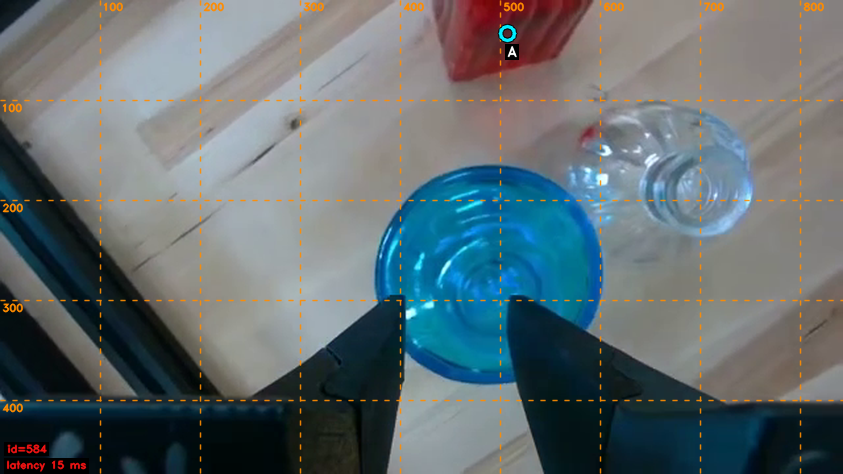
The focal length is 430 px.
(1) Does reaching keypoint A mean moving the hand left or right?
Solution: Right.
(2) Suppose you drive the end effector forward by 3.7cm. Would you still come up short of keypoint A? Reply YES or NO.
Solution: YES.
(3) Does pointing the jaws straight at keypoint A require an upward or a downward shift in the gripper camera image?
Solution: Up.
